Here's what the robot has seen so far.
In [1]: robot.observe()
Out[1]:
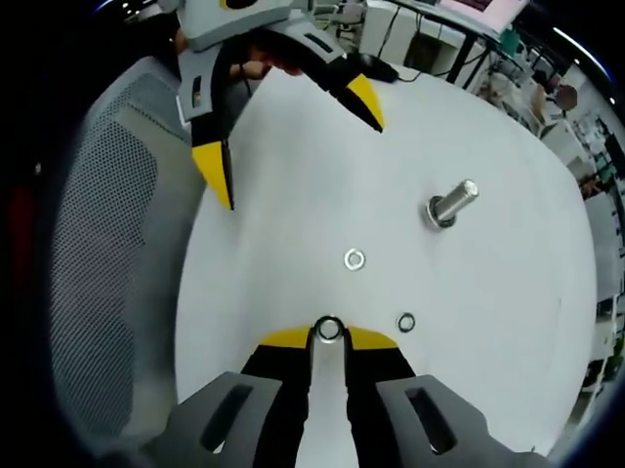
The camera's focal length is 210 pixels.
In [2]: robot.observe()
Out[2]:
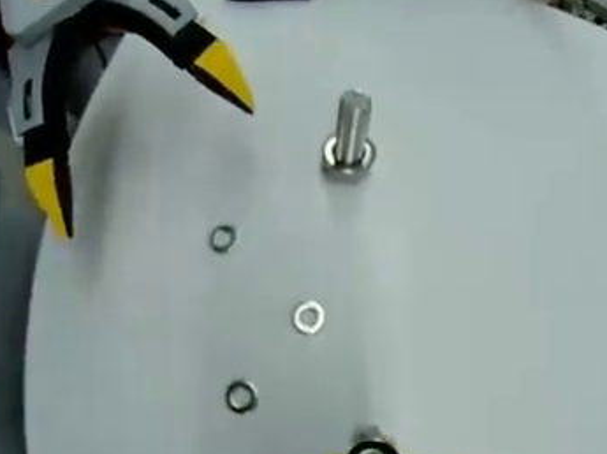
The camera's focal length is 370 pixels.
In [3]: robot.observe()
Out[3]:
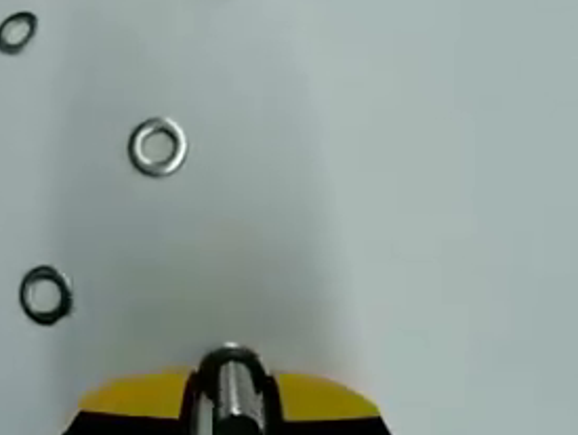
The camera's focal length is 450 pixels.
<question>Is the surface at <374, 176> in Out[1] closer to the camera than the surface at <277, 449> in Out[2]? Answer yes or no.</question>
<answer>No</answer>
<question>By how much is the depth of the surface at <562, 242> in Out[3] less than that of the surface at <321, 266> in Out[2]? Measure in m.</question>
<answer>0.073 m</answer>
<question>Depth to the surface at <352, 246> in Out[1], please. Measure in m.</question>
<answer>0.181 m</answer>
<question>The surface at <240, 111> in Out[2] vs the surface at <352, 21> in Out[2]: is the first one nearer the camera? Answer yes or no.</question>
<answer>Yes</answer>
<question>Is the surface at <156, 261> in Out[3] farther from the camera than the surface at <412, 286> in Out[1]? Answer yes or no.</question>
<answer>No</answer>
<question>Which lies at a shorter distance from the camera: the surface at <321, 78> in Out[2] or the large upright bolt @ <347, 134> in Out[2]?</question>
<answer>The large upright bolt @ <347, 134> in Out[2]</answer>
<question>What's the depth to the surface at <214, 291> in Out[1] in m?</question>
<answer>0.164 m</answer>
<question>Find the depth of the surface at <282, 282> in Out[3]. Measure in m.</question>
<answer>0.136 m</answer>
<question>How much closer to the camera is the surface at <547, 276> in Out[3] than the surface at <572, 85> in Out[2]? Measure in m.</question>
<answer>0.176 m</answer>
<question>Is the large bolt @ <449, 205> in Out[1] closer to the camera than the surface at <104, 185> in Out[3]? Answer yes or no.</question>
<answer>No</answer>
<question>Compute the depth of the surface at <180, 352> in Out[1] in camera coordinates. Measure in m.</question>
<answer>0.143 m</answer>
